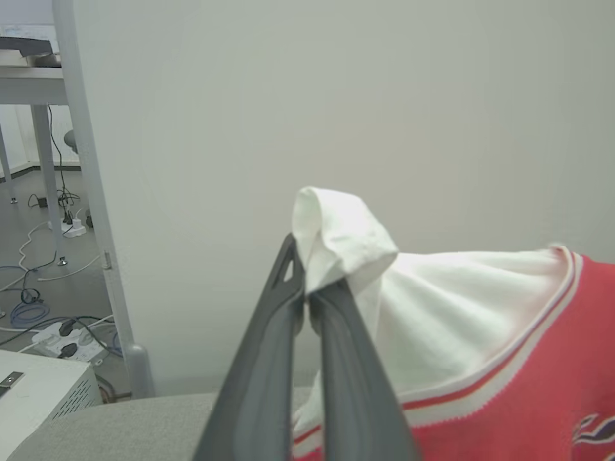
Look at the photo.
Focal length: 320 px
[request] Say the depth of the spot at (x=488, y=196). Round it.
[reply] 0.54m.
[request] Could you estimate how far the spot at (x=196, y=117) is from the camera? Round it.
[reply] 0.45m.
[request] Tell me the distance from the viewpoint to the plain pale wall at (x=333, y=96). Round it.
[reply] 0.46m.
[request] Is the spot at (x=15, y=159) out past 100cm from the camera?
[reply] Yes.
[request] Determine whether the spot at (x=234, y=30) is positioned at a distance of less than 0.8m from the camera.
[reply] Yes.
